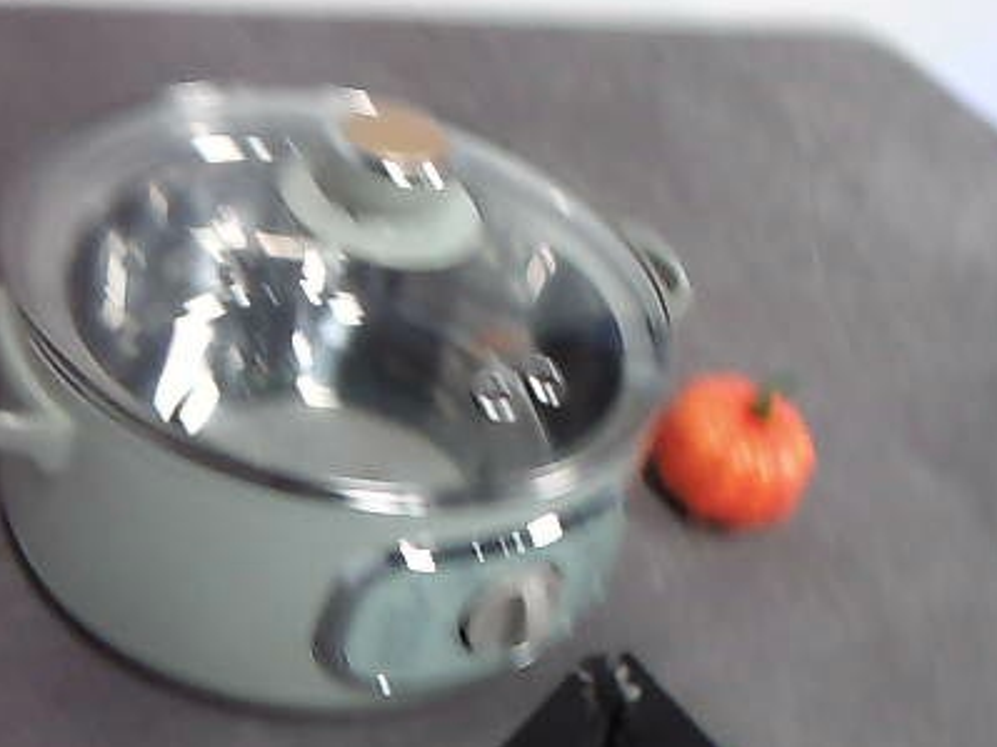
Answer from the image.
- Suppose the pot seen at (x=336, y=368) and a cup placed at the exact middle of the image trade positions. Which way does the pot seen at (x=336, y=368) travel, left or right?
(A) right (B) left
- A
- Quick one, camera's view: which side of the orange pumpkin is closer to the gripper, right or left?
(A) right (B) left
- B
